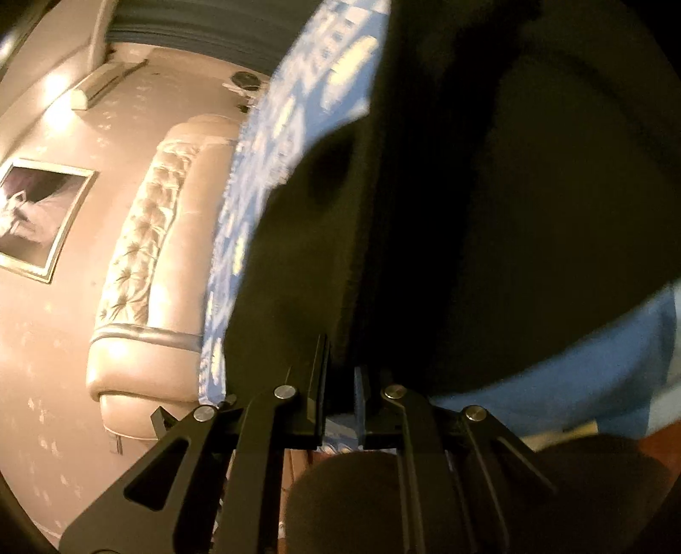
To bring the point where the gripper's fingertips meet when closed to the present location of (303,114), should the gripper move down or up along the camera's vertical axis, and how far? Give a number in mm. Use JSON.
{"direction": "up", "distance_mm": 295}

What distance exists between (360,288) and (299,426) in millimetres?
54

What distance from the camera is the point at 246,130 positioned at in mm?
1377

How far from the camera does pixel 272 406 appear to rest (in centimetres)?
7.0

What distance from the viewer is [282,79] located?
79.5 cm

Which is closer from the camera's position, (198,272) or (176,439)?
(176,439)

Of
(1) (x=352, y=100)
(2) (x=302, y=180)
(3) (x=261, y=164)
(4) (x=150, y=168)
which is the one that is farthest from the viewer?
(4) (x=150, y=168)

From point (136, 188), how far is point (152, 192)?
1.196 feet

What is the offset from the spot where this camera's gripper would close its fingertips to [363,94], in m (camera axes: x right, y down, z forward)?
(0.019, -0.206, 0.075)

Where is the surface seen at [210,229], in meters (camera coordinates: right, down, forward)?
(-0.633, -0.216, 1.146)

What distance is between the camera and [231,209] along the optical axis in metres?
0.929

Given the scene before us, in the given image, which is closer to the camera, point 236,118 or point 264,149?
point 264,149

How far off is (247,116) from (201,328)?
155.3cm

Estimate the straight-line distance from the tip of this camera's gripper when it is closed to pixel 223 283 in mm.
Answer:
666

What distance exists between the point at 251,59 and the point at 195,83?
0.658 metres

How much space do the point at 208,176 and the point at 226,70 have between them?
195.1 cm

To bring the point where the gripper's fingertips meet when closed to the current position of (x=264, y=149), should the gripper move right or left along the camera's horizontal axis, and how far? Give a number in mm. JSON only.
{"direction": "left", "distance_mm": 207}

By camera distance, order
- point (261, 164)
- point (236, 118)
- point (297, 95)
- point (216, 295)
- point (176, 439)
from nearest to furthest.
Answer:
1. point (176, 439)
2. point (297, 95)
3. point (261, 164)
4. point (216, 295)
5. point (236, 118)

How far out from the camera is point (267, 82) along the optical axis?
2121mm

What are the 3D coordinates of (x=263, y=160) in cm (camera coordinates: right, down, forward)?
(-19.0, -27.6, 57.2)

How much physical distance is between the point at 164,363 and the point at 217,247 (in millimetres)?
527

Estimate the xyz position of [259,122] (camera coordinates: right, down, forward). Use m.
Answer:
(-0.355, -0.659, 0.956)

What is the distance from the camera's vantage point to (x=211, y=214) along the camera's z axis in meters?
1.178

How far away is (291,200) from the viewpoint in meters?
0.190

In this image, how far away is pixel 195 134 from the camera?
1.351m

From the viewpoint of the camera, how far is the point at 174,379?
798 millimetres

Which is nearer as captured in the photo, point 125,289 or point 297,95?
point 297,95
